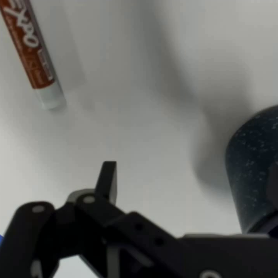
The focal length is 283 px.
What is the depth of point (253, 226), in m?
0.170
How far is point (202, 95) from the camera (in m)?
0.214
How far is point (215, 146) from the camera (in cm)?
24.4
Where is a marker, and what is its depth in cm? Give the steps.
Position in the image: (30, 50)
Opposite edges: (18, 57), (45, 45)
Apparent span = √((45 − 18)² + (57 − 45)²) = 30 px
Real span ≈ 2.0 cm
Distance = focal length × real span ÷ apparent span = 283 × 2.0 ÷ 30 = 18.9 cm
